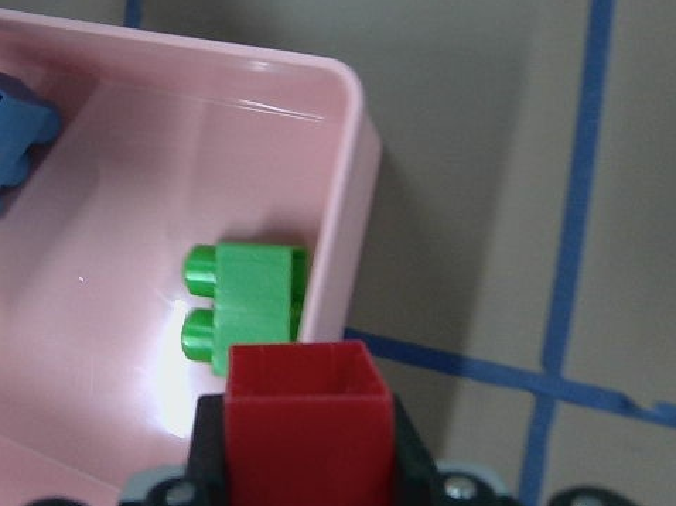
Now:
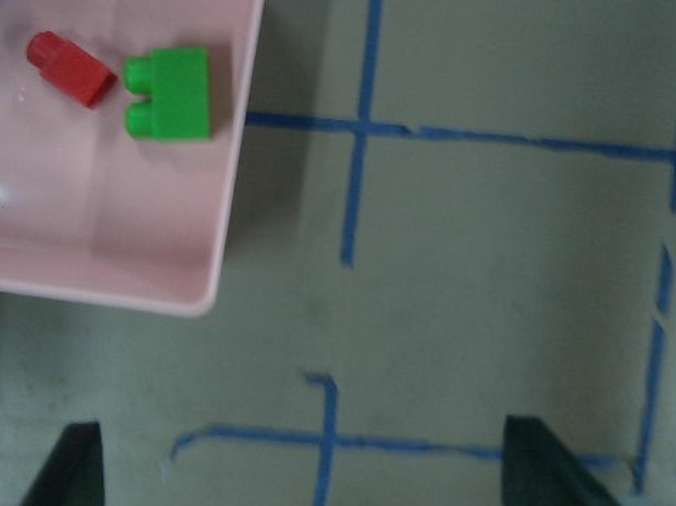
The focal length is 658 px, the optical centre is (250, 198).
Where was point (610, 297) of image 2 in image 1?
out of view
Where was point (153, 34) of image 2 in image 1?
[239, 209]
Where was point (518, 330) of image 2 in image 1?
out of view
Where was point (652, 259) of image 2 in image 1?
out of view
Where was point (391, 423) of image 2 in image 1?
out of view
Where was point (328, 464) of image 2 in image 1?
out of view
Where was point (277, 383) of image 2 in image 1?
out of view
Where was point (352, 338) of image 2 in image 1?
out of view
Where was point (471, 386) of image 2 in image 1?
out of view
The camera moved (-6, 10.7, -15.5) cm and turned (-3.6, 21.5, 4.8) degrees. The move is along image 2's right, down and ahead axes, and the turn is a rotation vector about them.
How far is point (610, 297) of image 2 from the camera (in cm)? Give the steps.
In image 1: out of view, so can't triangulate
Depth by eye ≈ 47.9 cm
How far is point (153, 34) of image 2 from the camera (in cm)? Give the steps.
In image 1: (239, 209)
Lens distortion: small
With the camera's turn undone = (239, 209) rotated by (3.6, -21.5, -4.8) degrees = (-23, 178)
Shift in x = -23 - 153 = -176 px
Pixels from centre = -23 - 250 = -273 px
Depth = (focal length · move right - pixels from centre · move ahead) / shift = (658 · (-6) - (-273) · (-15.5)) / (-176) = (-3948 - 4231.5) / (-176) = -8179.5 / (-176) = 46.5 cm
